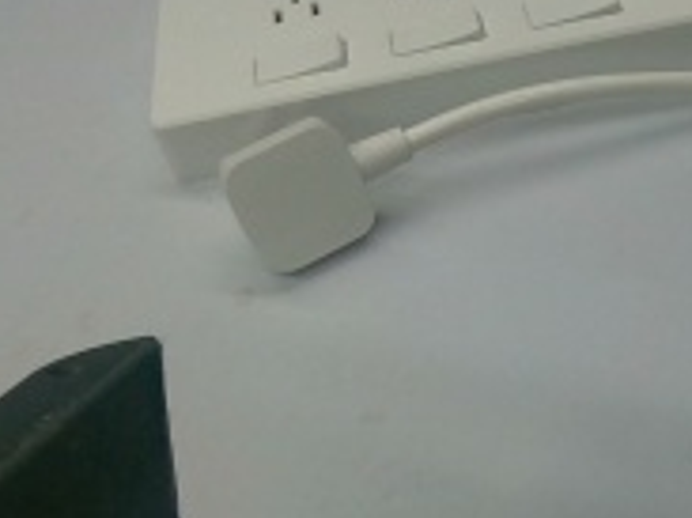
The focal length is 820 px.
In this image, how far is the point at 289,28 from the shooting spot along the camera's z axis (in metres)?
0.284

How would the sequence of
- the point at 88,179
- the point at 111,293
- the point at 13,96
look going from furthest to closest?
the point at 13,96 → the point at 88,179 → the point at 111,293

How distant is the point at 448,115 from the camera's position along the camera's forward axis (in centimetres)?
24.3

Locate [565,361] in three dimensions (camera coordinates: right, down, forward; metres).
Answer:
(0.058, 0.027, 0.209)

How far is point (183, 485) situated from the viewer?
0.696 feet

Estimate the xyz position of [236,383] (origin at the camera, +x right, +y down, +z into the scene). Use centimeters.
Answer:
(-2.9, 3.4, 22.9)

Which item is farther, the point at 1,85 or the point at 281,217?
the point at 1,85

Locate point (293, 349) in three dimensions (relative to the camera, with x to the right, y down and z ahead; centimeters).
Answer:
(-1.4, 2.5, 23.2)

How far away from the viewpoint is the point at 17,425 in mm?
76

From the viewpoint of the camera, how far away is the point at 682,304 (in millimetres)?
210

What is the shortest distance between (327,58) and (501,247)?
8.3 cm

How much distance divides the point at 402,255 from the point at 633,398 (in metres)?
0.080

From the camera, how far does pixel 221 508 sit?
0.678 feet

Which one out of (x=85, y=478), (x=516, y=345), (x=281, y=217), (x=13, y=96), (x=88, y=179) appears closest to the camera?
(x=85, y=478)

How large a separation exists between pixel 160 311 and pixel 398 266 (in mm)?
71

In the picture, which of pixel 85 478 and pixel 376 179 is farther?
pixel 376 179

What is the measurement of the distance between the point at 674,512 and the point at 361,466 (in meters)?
0.077

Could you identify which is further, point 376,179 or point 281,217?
point 376,179

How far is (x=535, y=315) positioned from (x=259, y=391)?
0.077m

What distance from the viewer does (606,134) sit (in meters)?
0.255

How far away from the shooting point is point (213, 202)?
0.276 metres

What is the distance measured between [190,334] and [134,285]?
0.029 m

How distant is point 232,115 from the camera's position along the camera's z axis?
0.871 ft
